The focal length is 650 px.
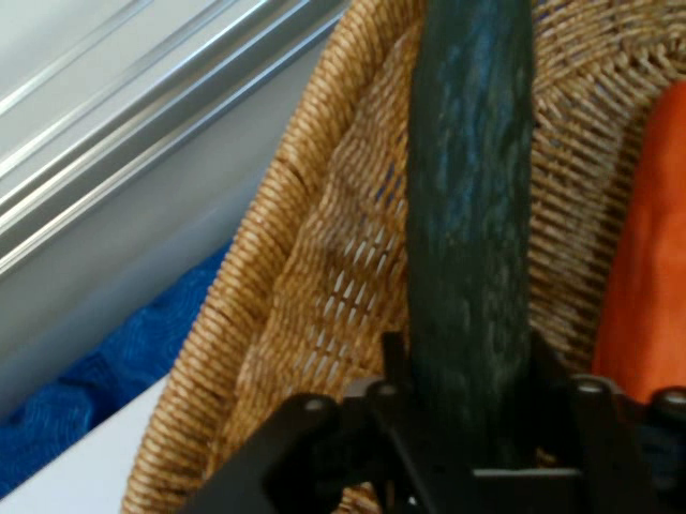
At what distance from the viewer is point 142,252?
0.466 metres

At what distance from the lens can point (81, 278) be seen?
17.70 inches

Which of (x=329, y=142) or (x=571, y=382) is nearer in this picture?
(x=571, y=382)

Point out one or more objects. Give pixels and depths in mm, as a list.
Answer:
- cucumber (471, 192): 140 mm
- carrot (649, 268): 213 mm

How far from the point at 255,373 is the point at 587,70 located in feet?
0.535

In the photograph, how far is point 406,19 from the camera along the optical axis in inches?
8.22

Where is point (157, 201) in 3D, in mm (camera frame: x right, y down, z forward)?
(-122, -36, 425)

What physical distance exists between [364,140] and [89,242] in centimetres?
26.9

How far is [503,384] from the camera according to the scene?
14.6 cm

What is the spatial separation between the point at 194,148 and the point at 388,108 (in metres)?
0.210

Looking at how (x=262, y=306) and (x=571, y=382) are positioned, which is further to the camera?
(x=262, y=306)

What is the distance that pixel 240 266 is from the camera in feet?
0.610

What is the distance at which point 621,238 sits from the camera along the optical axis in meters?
0.232

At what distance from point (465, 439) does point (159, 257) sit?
38.0 cm

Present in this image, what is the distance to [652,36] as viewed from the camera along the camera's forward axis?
0.240 meters

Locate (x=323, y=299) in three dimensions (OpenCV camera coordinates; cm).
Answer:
(-0.7, 1.5, 21.8)

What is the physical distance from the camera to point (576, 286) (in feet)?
0.770

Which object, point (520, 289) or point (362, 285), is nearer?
point (520, 289)
